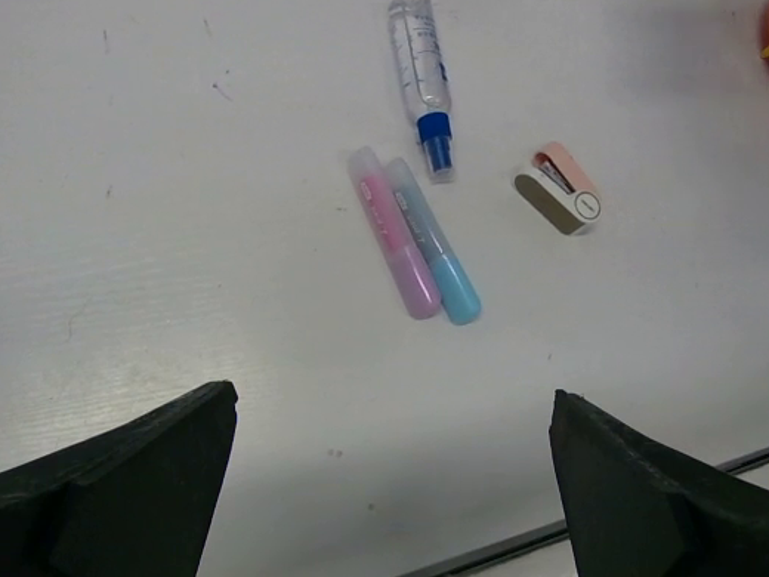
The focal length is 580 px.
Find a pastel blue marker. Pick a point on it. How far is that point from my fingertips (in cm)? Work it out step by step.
Where the fingertips would meet: at (388, 400), depth ≈ 14.9 cm
Pastel blue marker: at (460, 299), depth ≈ 38.2 cm
Ahead = object depth - fingertip depth = 38.2 - 14.9 = 23.3 cm
Right of the fingertips ≈ 3.8 cm
Down from the fingertips ≈ -4.0 cm
Distance = √(ahead² + right² + down²) = √(23.3² + 3.8² + (-4.0)²) = 23.9 cm
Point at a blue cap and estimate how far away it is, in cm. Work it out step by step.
Position in the image: (434, 126)
Opposite edges: (434, 113), (434, 173)
Size in the image = 173 - 113 = 60 px
True size ≈ 4.0 cm
Depth = focal length · true size / size in the image = 580 · 4.0 / 60 = 38.7 cm
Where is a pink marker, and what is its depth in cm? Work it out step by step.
Position in the image: (410, 271)
Opposite edges: (358, 152), (429, 316)
Size in the image = √((429 - 358)² + (316 - 152)²) = 179 px
True size ≈ 11.8 cm
Depth = focal length · true size / size in the image = 580 · 11.8 / 179 = 38.2 cm
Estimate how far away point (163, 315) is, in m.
0.346
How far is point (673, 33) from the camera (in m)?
0.495
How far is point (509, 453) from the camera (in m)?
0.389
